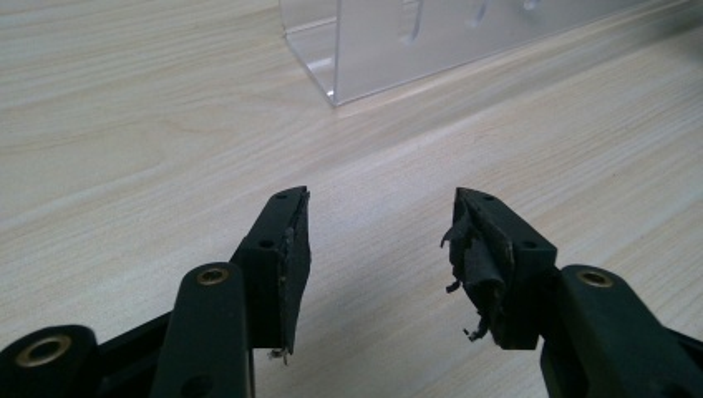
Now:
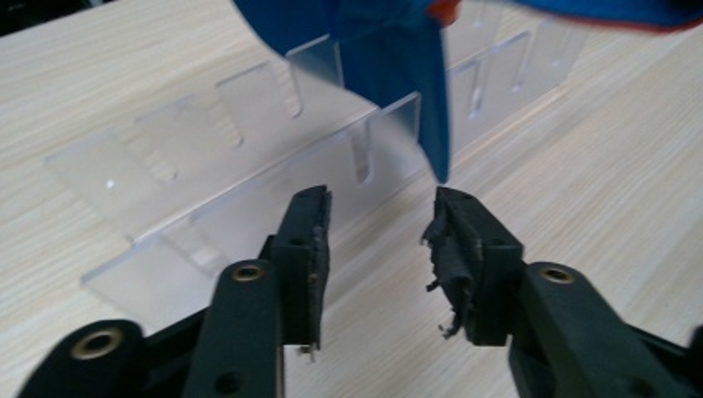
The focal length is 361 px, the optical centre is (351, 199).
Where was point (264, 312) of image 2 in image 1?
on the gripper
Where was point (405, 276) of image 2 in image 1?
[545, 104]
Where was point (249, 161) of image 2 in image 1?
out of view
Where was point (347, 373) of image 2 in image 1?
[497, 161]
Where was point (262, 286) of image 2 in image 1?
on the gripper
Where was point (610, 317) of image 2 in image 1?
on the gripper
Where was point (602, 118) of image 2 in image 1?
out of view
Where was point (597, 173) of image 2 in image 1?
out of view
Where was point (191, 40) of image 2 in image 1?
out of view
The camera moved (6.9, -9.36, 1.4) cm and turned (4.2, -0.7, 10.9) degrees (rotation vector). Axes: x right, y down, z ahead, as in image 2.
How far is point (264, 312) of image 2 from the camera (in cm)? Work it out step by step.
Match in image 1: it moves with the camera, so can't triangulate
Depth ≈ 6.2 cm
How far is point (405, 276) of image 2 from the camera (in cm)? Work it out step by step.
Match in image 1: (545, 104)
Lens distortion: small
With the camera's turn undone = (545, 104) rotated by (-4.2, 0.7, -10.9) degrees = (528, 97)
Disparity in y = 97 - 276 = -179 px
Pixels from centre = 97 - 199 = -102 px
Depth = (focal length · move down - pixels from centre · move ahead) / disparity = (361 · (-9.36) - (-102) · 1.4) / (-179) = (-3378.96 - (-142.8)) / (-179) = -3236.16 / (-179) = 18.1 cm
